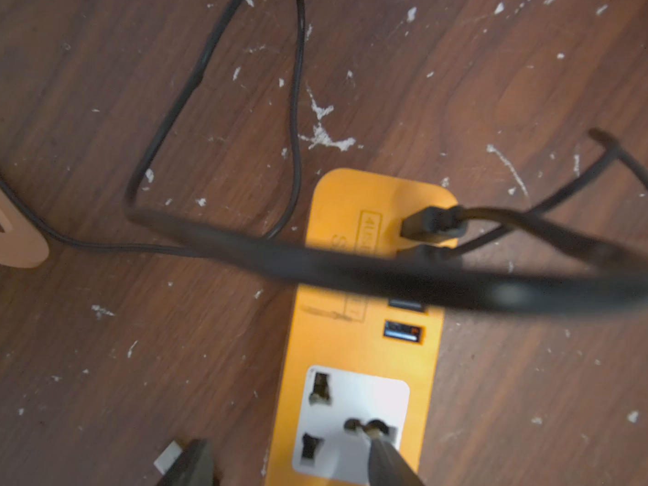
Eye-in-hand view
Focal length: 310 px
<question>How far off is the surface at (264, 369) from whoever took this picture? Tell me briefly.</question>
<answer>5.2 inches.</answer>
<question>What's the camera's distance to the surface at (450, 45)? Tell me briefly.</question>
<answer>Estimated at 6.5 inches.</answer>
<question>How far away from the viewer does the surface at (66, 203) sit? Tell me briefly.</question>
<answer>It's about 5.2 inches away.</answer>
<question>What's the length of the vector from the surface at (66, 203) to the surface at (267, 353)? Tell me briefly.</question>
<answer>It comes to 4.5 inches.</answer>
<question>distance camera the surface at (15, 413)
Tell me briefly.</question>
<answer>4.6 inches or so.</answer>
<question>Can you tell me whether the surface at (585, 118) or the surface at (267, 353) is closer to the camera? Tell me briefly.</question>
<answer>The surface at (267, 353).</answer>
